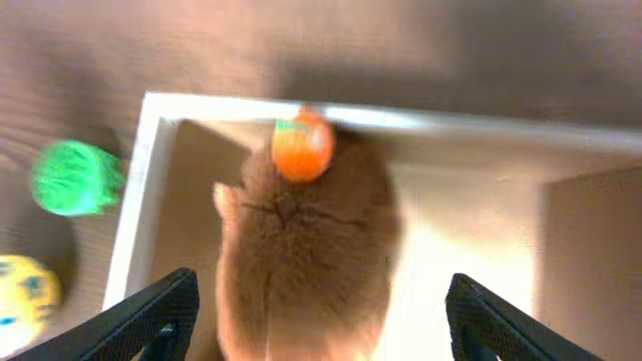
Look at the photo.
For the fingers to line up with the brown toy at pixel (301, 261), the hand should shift 0.006 m left.
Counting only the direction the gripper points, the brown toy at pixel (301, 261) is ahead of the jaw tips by 0.017 m.
